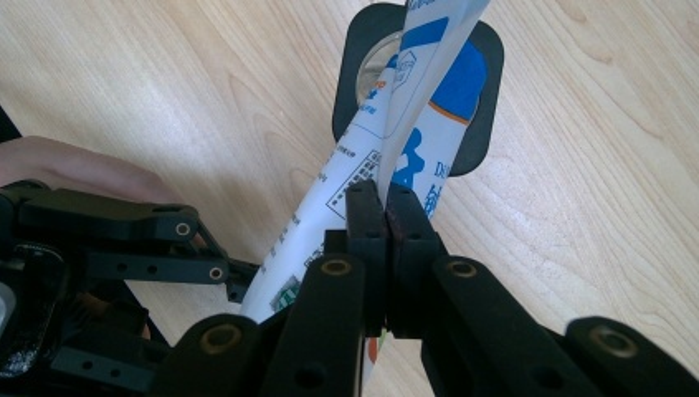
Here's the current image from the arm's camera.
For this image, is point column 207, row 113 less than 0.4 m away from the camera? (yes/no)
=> yes
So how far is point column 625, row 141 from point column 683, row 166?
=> Approximately 0.044 m.
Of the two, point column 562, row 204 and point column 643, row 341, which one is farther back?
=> That would be point column 562, row 204.
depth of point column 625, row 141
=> Maybe 0.249 m.
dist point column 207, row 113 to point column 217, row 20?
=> roughly 0.063 m
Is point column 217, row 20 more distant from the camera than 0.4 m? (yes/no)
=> no
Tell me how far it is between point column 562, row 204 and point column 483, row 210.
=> Roughly 0.056 m.
